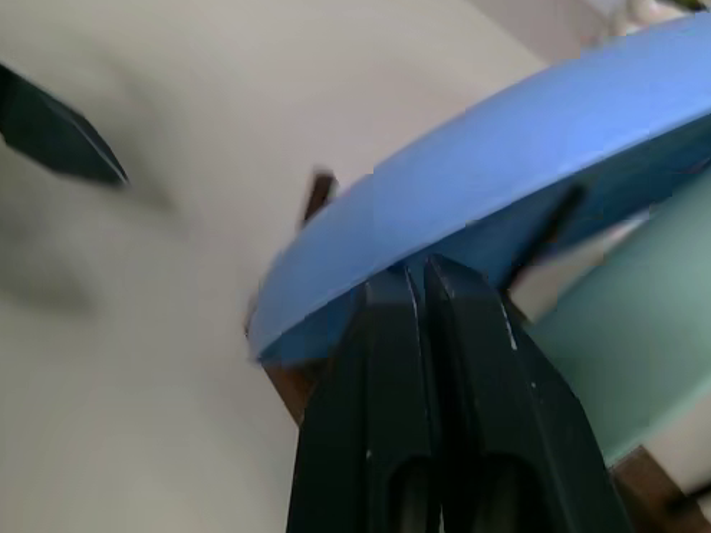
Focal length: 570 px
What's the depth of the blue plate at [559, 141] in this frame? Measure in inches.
3.2 in

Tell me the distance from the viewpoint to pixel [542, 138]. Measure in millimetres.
83 mm

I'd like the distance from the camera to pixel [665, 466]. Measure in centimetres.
25.4 cm

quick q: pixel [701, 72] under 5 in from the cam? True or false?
true

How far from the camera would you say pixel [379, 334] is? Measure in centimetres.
7.1 cm

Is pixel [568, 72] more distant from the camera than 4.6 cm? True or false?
true

